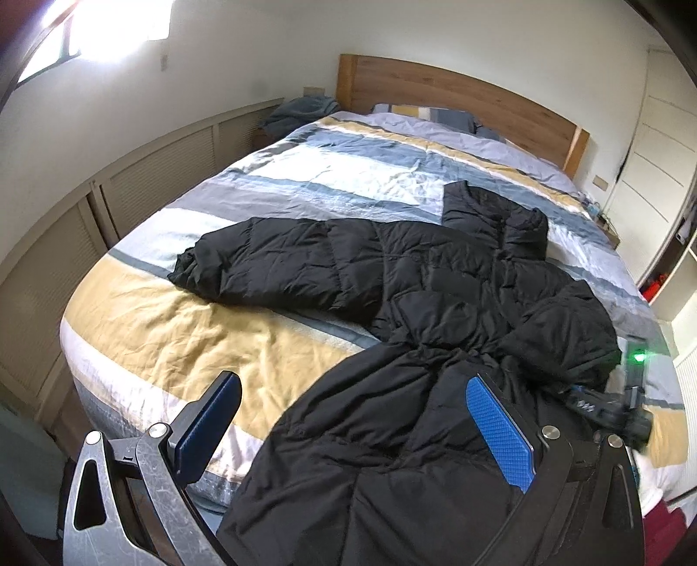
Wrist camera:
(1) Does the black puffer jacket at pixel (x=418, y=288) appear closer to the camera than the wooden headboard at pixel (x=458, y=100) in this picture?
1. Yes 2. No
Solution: 1. Yes
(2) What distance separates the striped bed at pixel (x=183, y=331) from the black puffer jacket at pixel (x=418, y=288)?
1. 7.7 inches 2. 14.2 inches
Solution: 2. 14.2 inches
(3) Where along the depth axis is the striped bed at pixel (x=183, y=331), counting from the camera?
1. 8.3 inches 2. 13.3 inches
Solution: 2. 13.3 inches
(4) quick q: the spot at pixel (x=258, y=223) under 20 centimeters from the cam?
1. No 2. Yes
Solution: 1. No
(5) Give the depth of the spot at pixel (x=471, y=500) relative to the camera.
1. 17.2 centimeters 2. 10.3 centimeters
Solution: 1. 17.2 centimeters
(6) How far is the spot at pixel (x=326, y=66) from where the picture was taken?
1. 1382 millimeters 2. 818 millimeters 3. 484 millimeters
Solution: 1. 1382 millimeters
